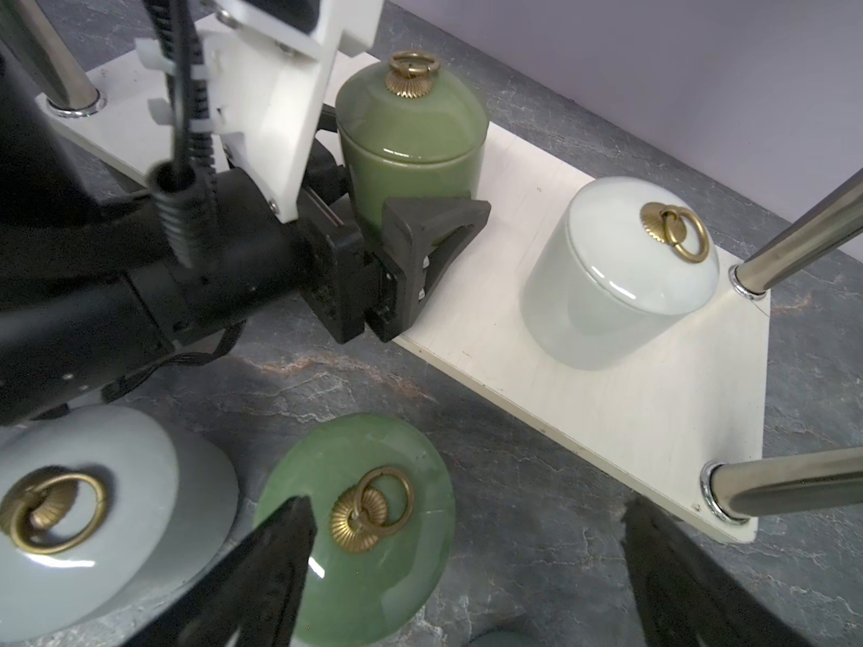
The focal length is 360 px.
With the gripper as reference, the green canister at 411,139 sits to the left.
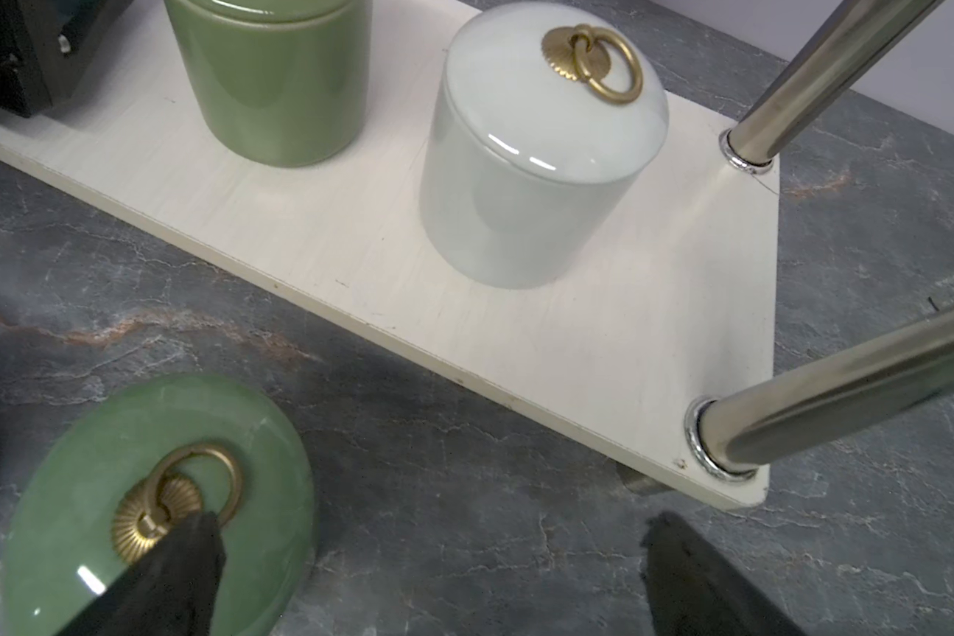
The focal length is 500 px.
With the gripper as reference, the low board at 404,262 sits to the left.
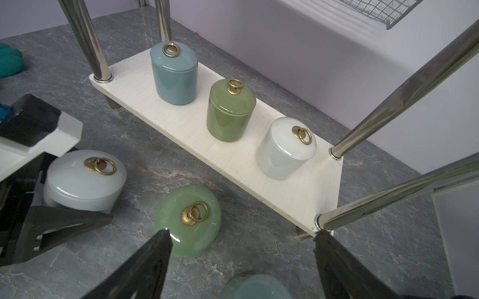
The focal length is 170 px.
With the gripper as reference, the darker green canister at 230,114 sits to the left.
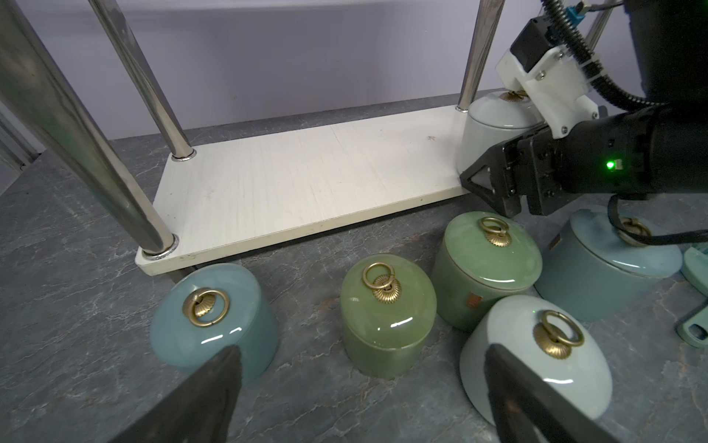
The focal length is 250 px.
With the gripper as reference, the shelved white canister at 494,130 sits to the right.
